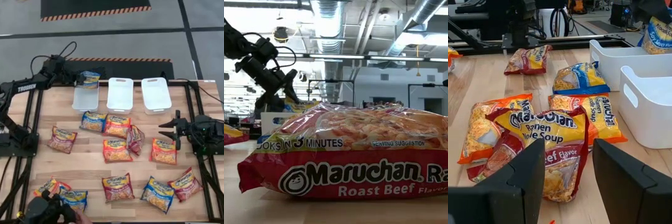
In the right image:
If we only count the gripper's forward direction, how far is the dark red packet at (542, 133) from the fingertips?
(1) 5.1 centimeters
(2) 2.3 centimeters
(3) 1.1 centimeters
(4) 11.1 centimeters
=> (4) 11.1 centimeters
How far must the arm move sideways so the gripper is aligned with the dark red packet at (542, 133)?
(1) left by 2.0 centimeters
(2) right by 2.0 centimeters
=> (1) left by 2.0 centimeters
